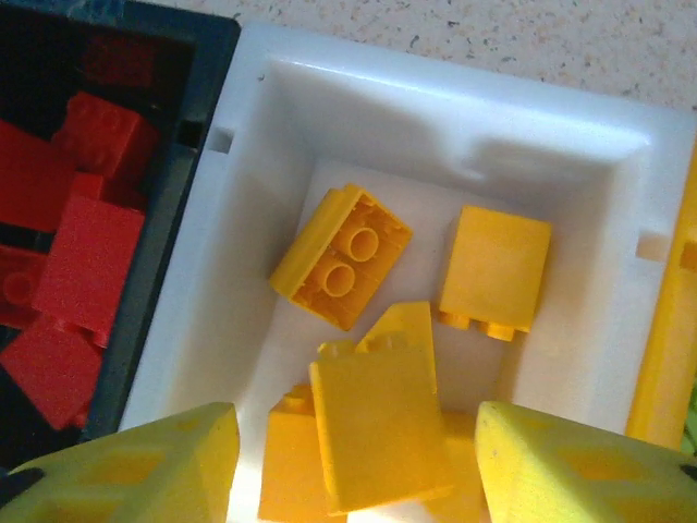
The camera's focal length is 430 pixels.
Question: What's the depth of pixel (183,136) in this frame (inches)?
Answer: 4.6

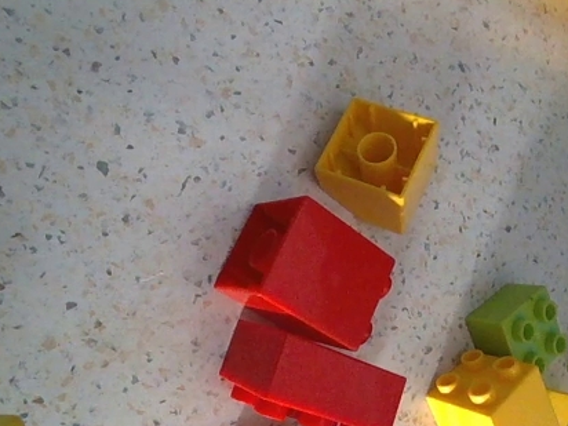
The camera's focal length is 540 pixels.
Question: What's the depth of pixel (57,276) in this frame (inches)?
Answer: 5.8

